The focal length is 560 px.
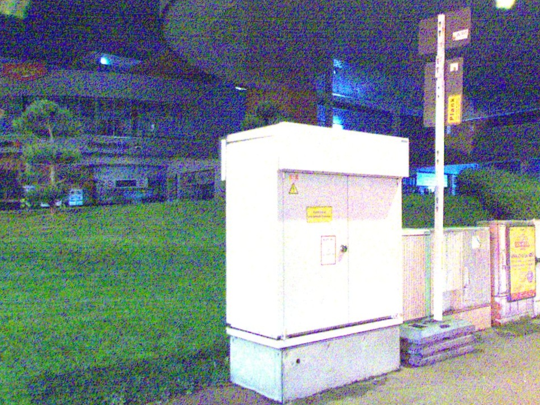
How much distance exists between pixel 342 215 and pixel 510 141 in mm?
44335

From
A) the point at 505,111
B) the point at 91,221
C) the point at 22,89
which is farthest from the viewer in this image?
the point at 505,111

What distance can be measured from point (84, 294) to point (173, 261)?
6.14 feet

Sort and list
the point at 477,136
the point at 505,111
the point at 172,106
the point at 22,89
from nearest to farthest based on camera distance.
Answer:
1. the point at 477,136
2. the point at 22,89
3. the point at 505,111
4. the point at 172,106

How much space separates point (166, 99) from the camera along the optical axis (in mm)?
52200

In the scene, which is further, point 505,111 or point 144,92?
point 505,111

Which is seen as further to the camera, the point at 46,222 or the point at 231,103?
the point at 231,103

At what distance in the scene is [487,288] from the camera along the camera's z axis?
6027mm

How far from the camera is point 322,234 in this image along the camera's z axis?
13.5 ft

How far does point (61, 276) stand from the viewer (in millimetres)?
6363

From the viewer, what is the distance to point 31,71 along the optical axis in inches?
1983

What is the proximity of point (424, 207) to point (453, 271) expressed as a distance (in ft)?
25.5

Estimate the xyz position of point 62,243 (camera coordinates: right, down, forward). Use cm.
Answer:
(-270, 52, 779)

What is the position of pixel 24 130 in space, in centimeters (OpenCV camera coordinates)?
(-523, -149, 1287)

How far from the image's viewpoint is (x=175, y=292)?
6.42 metres

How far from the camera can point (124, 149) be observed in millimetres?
50834

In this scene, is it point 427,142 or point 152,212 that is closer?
point 152,212

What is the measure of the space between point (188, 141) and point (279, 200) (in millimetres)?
49929

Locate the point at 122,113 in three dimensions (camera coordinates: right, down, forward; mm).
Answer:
(-15396, -9055, 61902)

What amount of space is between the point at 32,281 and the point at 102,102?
55.2m

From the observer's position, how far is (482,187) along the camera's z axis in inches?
585

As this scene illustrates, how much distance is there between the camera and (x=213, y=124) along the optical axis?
5458 cm

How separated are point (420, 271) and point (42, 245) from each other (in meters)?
4.81
